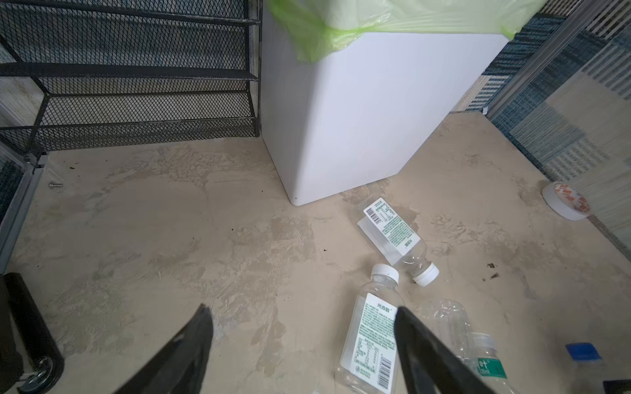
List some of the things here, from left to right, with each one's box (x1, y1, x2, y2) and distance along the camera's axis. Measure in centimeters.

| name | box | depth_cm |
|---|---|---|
| black metal mesh shelf | [0, 2, 249, 70] | 32.5 |
| black metal mesh shelf | [40, 92, 254, 125] | 35.7 |
| black metal mesh shelf | [40, 77, 248, 95] | 35.7 |
| white trash bin | [261, 8, 508, 205] | 26.5 |
| green plastic bag | [266, 0, 546, 62] | 18.9 |
| clear plastic bottle | [335, 264, 404, 394] | 26.7 |
| clear plastic bottle | [394, 238, 439, 287] | 34.6 |
| clear plastic bottle | [414, 297, 477, 370] | 29.8 |
| clear plastic bottle | [473, 333, 519, 394] | 28.3 |

